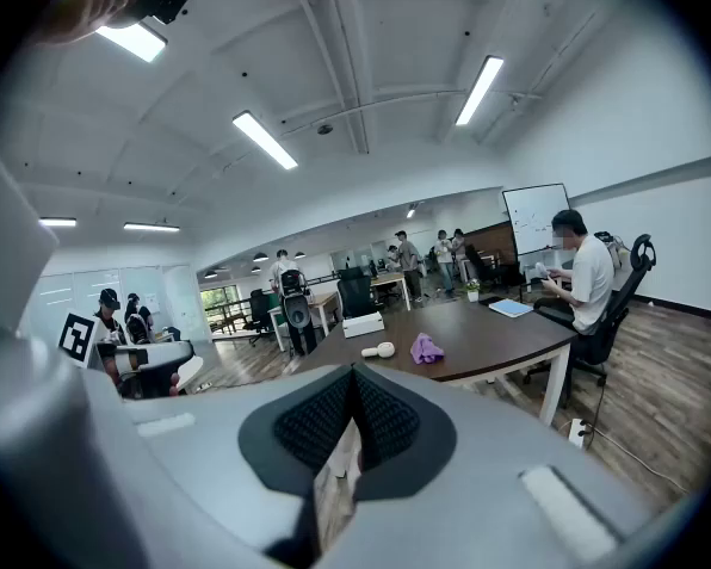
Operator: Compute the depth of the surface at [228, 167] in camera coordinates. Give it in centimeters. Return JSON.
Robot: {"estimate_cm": 197.1}
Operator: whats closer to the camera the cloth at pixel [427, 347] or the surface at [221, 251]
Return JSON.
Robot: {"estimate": "cloth at pixel [427, 347]"}
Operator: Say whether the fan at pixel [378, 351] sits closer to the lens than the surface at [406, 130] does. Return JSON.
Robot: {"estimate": true}
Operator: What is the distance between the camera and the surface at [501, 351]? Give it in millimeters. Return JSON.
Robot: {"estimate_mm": 539}
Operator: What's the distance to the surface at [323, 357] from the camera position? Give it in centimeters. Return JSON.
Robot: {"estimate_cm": 90.7}
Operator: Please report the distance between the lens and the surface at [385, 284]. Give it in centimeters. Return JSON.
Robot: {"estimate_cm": 496.5}
